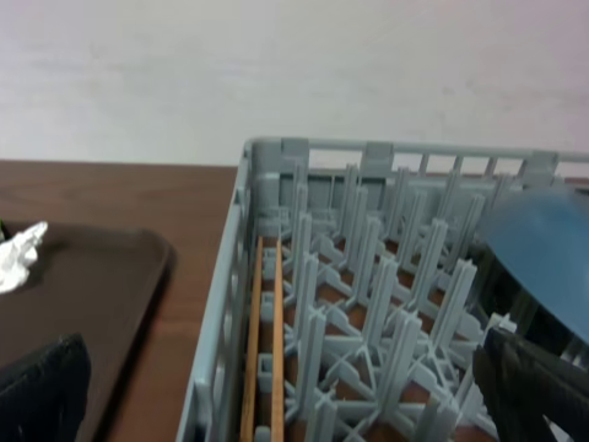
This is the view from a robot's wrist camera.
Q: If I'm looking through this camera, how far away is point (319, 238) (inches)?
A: 16.4
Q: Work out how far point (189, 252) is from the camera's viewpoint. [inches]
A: 16.2
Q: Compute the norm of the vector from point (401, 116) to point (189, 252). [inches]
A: 14.6
